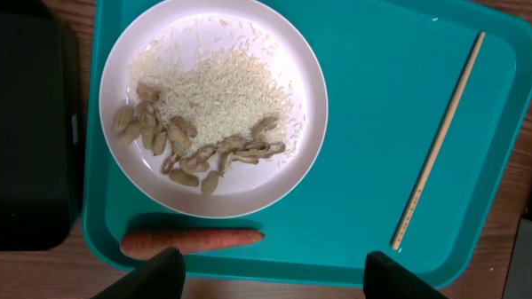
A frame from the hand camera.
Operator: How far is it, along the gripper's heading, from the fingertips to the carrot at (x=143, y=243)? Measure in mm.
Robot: Estimated 124 mm.
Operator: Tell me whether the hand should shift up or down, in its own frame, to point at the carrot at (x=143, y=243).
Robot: For pointing at the carrot at (x=143, y=243), the required vertical shift in the end effector's frame is down.
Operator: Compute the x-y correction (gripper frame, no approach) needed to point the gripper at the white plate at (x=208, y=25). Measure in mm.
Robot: The gripper should go 54 mm to the left and 68 mm up.
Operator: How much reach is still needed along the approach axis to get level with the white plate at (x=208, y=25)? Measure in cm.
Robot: Roughly 18.6 cm ahead of the tips.
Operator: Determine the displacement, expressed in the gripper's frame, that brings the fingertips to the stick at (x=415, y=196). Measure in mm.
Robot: In the gripper's frame, the offset from the fingertips to the stick at (x=415, y=196) is 152 mm to the right, 100 mm down and 193 mm forward.
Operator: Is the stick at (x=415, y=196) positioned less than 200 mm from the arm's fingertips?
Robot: No.
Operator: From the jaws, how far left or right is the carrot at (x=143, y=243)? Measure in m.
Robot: Approximately 0.116 m to the left.
